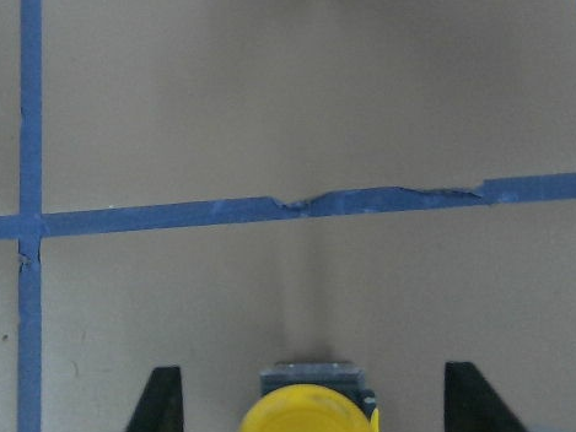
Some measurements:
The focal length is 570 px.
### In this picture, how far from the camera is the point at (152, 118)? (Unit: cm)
23.7 cm

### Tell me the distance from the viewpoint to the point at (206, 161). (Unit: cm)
23.3 cm

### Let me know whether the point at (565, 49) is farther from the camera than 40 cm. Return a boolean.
false

